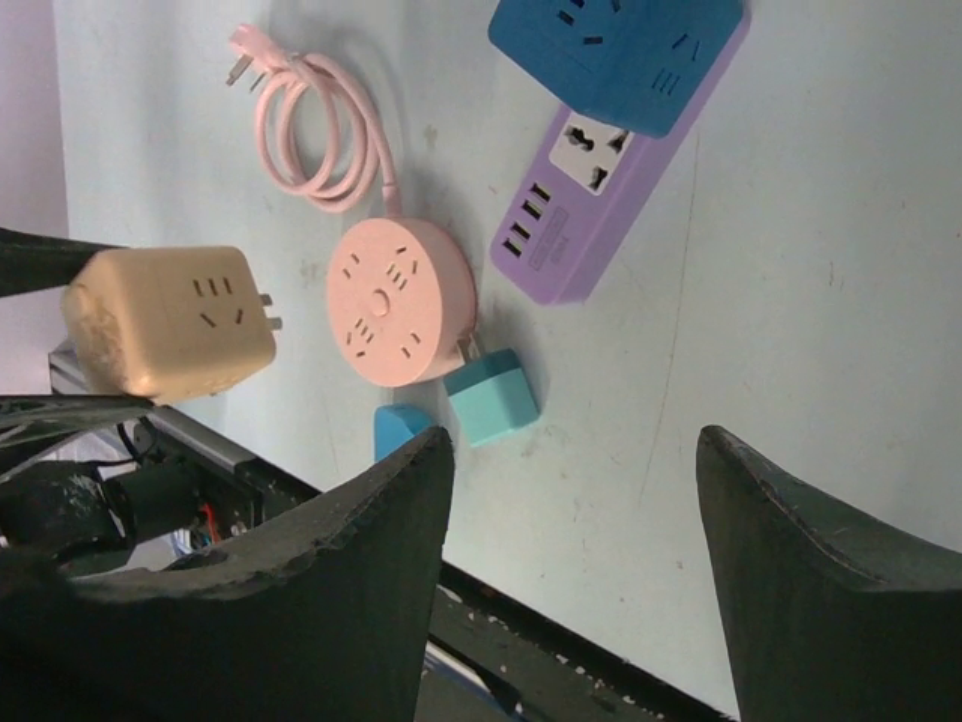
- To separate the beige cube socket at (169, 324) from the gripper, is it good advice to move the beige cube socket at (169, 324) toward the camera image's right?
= no
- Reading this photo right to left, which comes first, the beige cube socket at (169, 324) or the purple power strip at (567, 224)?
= the purple power strip
